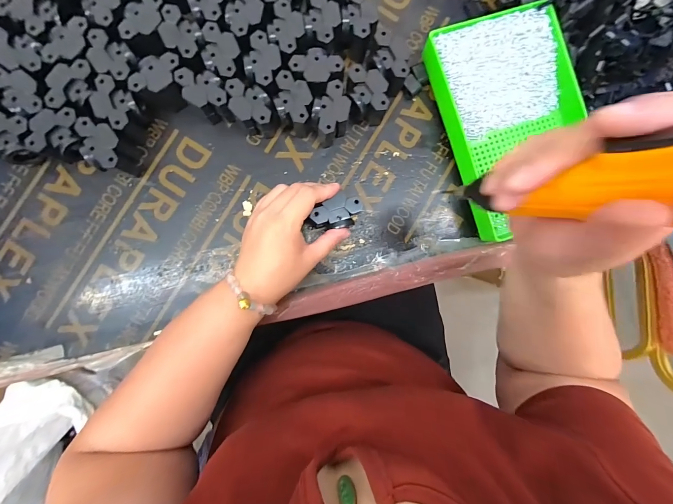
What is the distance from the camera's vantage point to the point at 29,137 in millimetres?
297

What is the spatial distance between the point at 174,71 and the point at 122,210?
6.45 inches

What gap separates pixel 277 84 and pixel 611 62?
0.396 metres

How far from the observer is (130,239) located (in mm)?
342

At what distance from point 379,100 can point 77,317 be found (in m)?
0.415

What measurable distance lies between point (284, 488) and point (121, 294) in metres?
0.271

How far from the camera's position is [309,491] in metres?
0.195

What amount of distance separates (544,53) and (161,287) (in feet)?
1.689

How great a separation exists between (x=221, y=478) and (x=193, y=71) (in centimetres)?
37.6

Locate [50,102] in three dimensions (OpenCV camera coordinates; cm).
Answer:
(-28.7, -15.1, 29.9)

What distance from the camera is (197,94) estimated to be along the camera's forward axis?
31.1 centimetres

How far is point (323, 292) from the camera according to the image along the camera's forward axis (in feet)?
1.136

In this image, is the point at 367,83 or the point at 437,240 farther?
the point at 437,240

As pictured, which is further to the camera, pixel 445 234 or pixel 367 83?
pixel 445 234

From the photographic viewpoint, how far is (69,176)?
33.9 cm

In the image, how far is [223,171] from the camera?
351 mm

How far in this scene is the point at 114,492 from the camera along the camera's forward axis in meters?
0.251

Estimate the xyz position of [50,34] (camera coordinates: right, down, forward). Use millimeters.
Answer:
(-291, -221, 301)

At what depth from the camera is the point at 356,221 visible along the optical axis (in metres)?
0.361

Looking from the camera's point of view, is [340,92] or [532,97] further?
[532,97]

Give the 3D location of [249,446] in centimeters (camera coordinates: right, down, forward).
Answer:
(-7.1, 15.8, 24.4)
